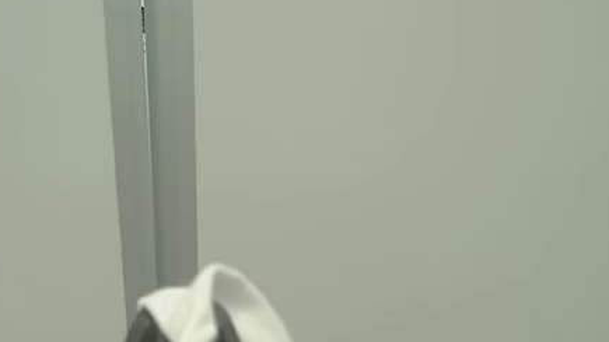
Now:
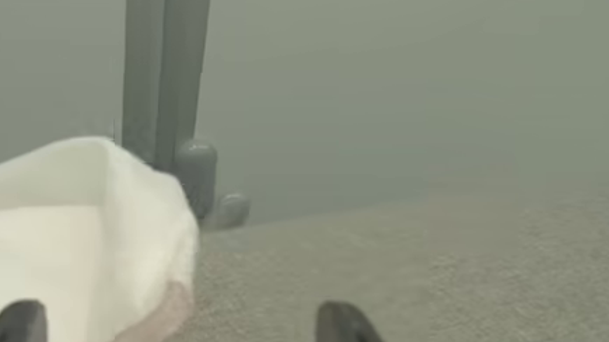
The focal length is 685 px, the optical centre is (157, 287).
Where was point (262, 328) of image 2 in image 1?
out of view
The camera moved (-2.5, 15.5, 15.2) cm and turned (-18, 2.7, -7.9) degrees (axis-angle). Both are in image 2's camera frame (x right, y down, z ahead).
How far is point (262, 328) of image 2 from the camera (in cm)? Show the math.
Match in image 1: out of view, so can't triangulate
Depth by eye ≈ 19.8 cm
